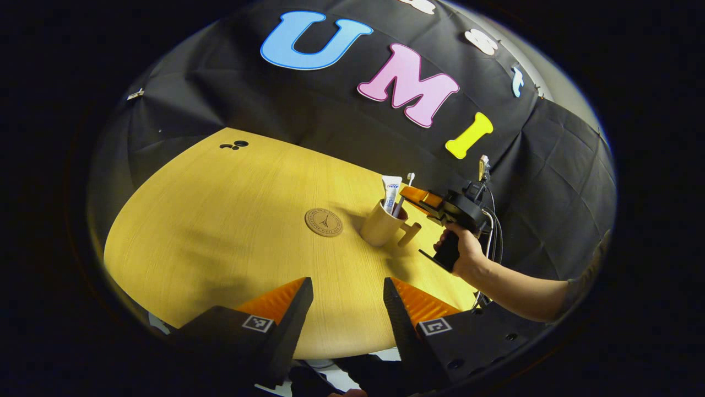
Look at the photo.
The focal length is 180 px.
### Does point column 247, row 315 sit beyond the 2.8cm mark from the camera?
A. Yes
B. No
A

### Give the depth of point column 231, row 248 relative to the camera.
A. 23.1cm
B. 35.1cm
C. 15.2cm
A

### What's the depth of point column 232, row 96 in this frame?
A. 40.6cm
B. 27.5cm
A

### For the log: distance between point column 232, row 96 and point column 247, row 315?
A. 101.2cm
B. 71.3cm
B

